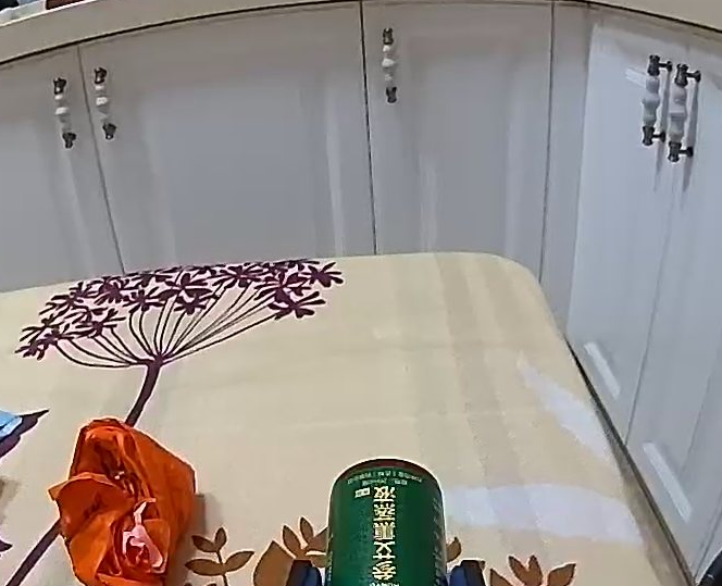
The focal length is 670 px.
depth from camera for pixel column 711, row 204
It's 68.8 centimetres away.
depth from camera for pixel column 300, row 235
It's 113.9 centimetres away.
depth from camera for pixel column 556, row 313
It's 123.3 centimetres away.
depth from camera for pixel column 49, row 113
It's 99.3 centimetres away.
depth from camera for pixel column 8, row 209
It's 105.7 centimetres away.
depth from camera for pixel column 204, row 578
It's 18.3 centimetres away.
